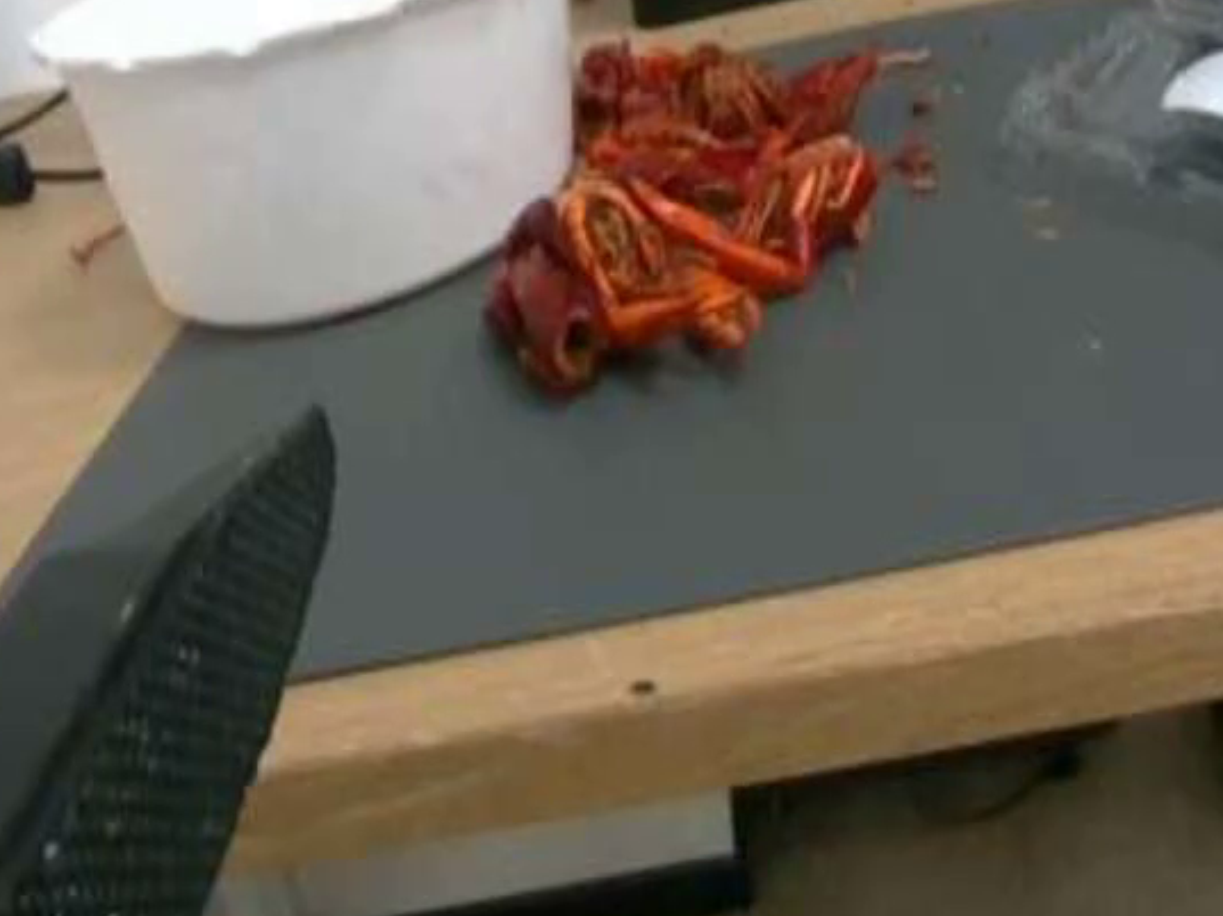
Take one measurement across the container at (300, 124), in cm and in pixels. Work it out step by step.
Physical size ≈ 18.3 cm
Endpoints: (108, 180), (568, 47)
Size in the image = √((568 - 108)² + (180 - 47)²) = 479 px
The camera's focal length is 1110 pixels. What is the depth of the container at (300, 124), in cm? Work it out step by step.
Depth = focal length · physical size / size in the image = 1110 · 18.3 / 479 = 42.4 cm
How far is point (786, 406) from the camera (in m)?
0.33
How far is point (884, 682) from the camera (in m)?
0.25
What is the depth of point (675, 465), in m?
0.32
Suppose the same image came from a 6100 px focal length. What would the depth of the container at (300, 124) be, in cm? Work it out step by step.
Depth = focal length · physical size / size in the image = 6100 · 18.3 / 479 = 233.0 cm
